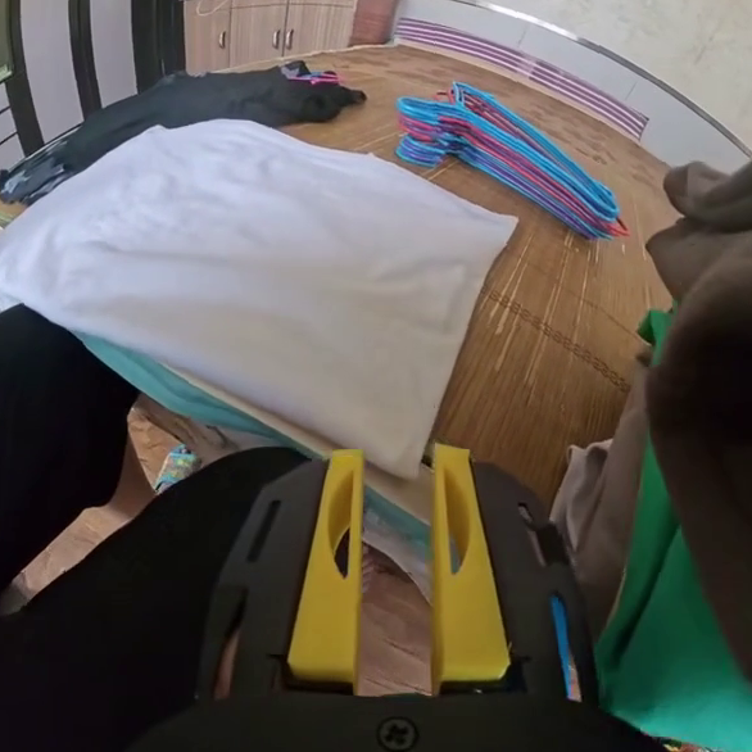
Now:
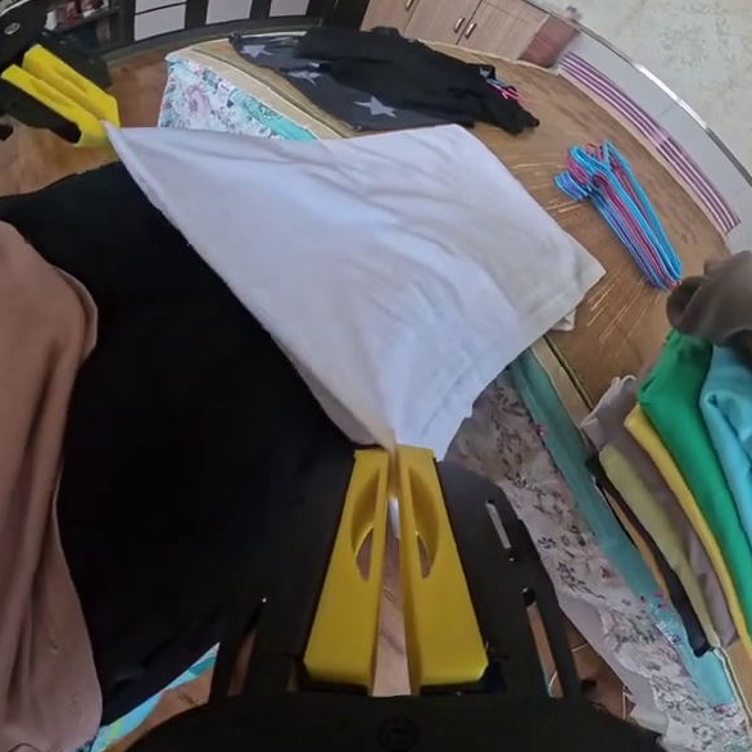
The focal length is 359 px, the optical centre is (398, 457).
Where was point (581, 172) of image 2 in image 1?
[422, 126]
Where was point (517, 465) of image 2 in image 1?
hidden
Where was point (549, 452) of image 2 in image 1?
hidden
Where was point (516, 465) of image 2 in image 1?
hidden
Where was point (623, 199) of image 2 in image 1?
[503, 141]
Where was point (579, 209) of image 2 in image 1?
[448, 172]
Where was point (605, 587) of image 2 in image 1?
hidden
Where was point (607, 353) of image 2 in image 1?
[545, 398]
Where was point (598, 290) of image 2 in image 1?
[502, 289]
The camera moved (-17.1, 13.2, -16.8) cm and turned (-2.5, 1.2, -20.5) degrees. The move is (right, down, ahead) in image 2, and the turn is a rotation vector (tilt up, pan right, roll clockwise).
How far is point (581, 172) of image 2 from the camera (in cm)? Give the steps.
In image 1: (422, 126)
Lens distortion: too large to triangulate
Depth by eye ≈ 49.1 cm
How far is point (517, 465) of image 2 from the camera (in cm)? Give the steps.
In image 1: hidden, so can't triangulate
Depth by eye ≈ 52.4 cm
